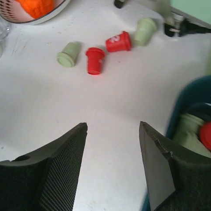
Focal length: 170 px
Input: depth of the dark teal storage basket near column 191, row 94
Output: Depth: 22.9 centimeters.
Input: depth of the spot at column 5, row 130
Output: Depth: 33.8 centimeters.
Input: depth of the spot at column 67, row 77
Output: Depth: 34.1 centimeters.
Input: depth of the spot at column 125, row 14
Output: Depth: 35.6 centimeters.
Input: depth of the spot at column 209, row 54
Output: Depth: 22.7 centimeters.
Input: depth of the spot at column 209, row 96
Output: Depth: 23.9 centimeters.
